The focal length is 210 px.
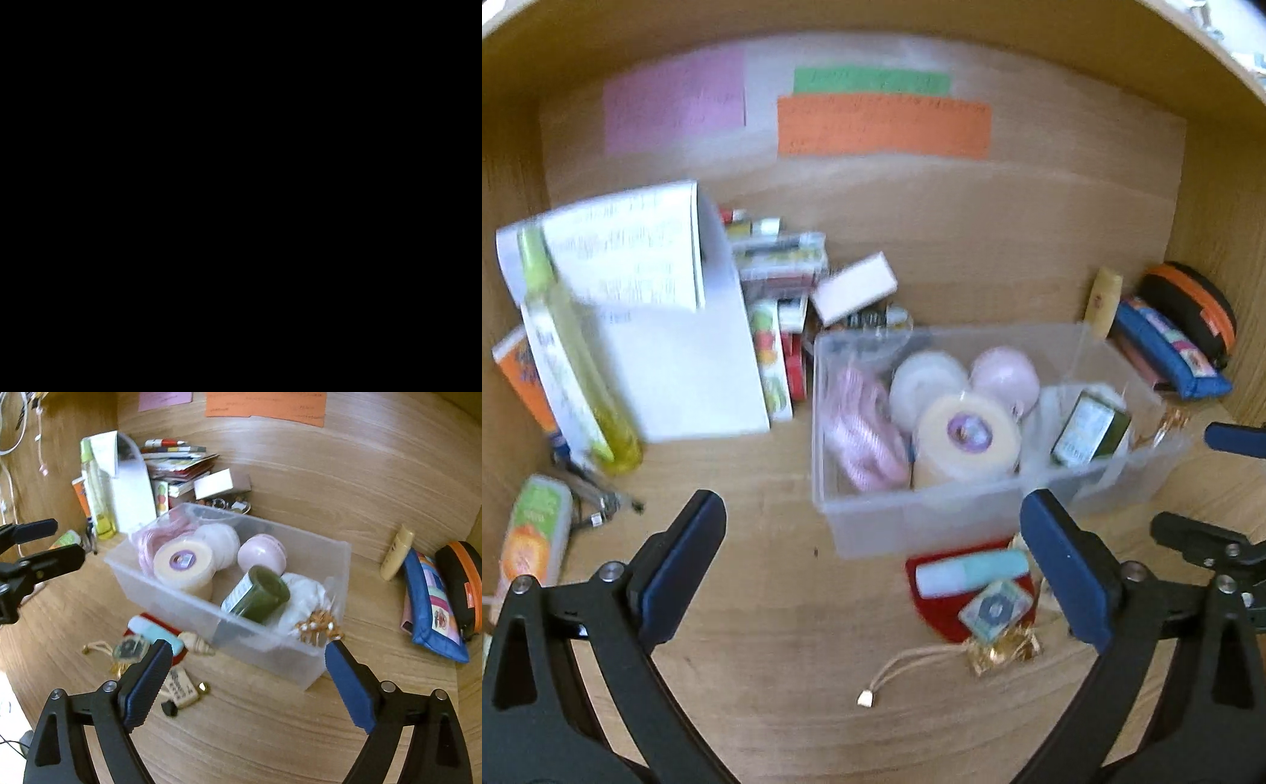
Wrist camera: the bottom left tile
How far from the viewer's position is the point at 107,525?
35.8 centimetres

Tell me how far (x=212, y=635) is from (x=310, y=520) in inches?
10.73

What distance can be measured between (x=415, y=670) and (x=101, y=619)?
41.9 centimetres

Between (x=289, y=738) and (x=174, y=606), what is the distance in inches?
6.46

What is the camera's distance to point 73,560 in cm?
11.0

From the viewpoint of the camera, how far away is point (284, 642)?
144mm

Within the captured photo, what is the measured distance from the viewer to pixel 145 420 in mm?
318

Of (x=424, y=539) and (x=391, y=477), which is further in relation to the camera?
(x=424, y=539)

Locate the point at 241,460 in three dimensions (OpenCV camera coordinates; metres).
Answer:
(-0.001, -0.227, 0.327)

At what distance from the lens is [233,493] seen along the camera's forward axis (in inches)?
13.22

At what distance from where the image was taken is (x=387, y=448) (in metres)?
0.207

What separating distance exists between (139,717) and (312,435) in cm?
37.4

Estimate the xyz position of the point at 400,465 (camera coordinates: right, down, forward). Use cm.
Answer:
(24.4, -19.0, 21.2)

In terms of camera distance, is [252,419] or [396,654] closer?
[396,654]

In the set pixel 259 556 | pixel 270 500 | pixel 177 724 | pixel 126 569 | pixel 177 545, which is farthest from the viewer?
pixel 270 500

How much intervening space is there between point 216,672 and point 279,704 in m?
0.071

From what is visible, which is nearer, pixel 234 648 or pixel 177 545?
pixel 234 648

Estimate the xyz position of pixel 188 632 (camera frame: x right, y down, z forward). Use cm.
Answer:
(-5.6, 4.7, 21.6)

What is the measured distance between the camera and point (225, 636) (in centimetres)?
18.4

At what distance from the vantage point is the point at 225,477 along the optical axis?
0.290 metres

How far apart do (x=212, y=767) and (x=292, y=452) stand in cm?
42.0

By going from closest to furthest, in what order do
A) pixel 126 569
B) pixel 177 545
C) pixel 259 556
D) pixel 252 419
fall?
pixel 126 569, pixel 177 545, pixel 259 556, pixel 252 419

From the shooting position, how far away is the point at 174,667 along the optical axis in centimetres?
19.0
